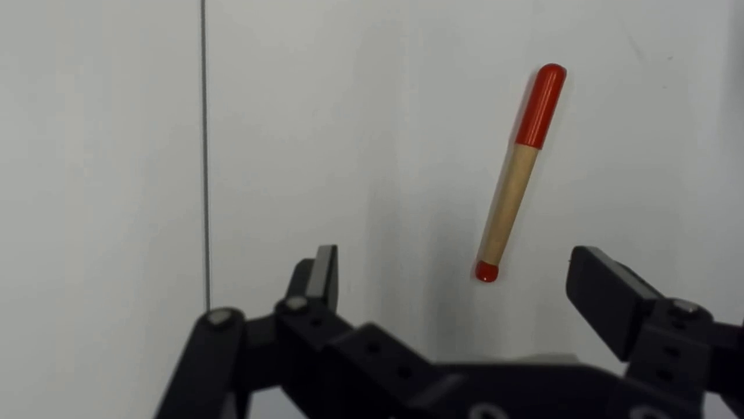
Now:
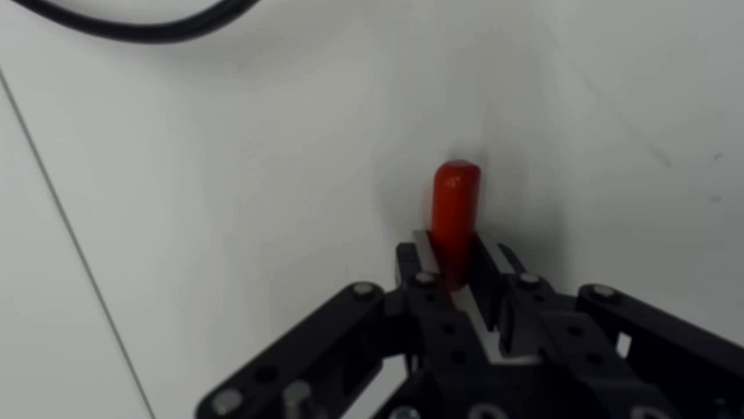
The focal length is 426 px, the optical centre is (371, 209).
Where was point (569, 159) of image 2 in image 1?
[590, 44]
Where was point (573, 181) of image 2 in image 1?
[590, 60]
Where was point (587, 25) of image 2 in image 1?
out of view
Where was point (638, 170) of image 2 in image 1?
[631, 62]
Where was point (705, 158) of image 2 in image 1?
[671, 64]
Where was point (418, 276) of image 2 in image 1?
on the gripper
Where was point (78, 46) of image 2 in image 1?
out of view
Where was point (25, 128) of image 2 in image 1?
out of view
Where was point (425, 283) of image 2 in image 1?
on the gripper
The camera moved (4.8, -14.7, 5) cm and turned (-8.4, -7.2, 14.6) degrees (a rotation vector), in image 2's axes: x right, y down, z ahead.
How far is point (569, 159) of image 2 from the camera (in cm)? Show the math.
Match in image 1: (590, 44)
Lens distortion: small
Without the rotation = (590, 44) rotated by (8.4, 7.2, -14.6) degrees = (618, -116)
Parallax in y = -116 - 159 = -275 px
Pixels from centre = -116 - 209 = -325 px
Depth = (focal length * move down - pixels from centre * move ahead) / parallax = (426 * (-14.7) - (-325) * 5) / (-275) = (-6262.2 - (-1625)) / (-275) = -4637.2 / (-275) = 16.9 cm
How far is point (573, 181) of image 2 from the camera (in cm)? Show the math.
Match in image 1: (590, 60)
Lens distortion: small
Without the rotation = (590, 60) rotated by (8.4, 7.2, -14.6) degrees = (621, -96)
Parallax in y = -96 - 181 = -277 px
Pixels from centre = -96 - 209 = -305 px
Depth = (focal length * move down - pixels from centre * move ahead) / parallax = (426 * (-14.7) - (-305) * 5) / (-277) = (-6262.2 - (-1525)) / (-277) = -4737.2 / (-277) = 17.1 cm
